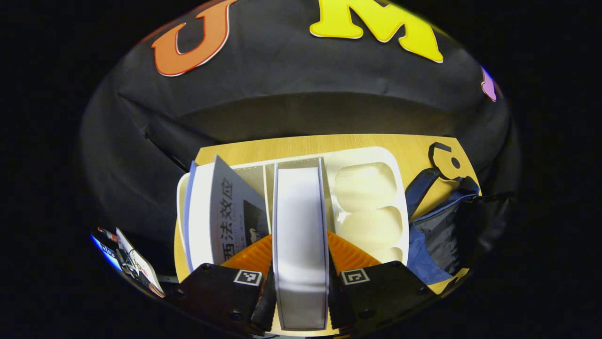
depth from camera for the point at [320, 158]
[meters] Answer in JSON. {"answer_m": 0.183}
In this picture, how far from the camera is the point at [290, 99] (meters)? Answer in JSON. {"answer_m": 0.322}
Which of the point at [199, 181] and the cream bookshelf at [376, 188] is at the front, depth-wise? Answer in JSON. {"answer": "point at [199, 181]"}
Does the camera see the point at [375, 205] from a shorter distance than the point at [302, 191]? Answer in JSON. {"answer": false}
